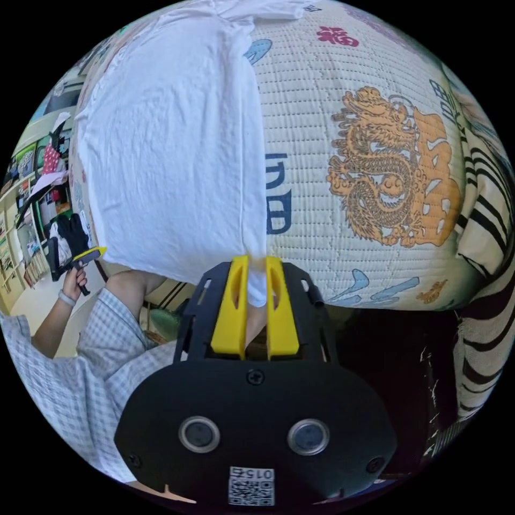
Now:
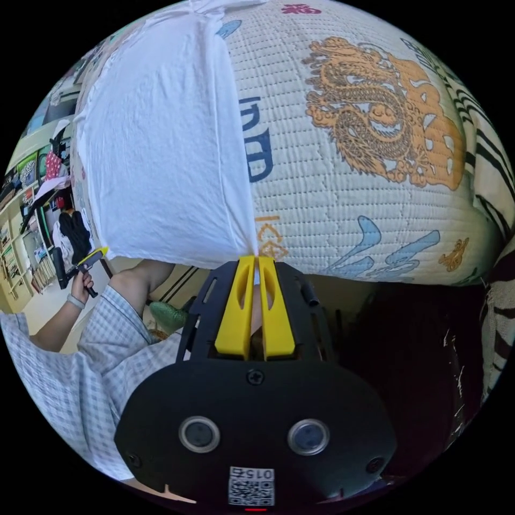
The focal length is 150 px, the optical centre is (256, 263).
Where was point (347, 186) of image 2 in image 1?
[348, 247]
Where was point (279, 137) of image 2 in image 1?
[299, 200]
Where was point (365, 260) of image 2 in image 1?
[354, 297]
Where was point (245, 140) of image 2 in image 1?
[269, 197]
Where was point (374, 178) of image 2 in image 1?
[371, 243]
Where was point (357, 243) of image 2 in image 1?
[349, 286]
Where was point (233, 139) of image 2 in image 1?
[257, 192]
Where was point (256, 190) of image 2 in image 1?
[274, 241]
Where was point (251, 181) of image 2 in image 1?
[271, 233]
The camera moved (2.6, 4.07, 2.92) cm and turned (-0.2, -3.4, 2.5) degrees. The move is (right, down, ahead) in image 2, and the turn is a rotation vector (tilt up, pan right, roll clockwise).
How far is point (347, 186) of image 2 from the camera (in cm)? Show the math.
Same point in image 1: (348, 247)
Lens distortion: too large to triangulate
Depth by eye ≈ 9.9 cm
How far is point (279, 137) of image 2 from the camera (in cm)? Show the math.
Same point in image 1: (299, 200)
Lens distortion: too large to triangulate
Depth by eye ≈ 9.7 cm
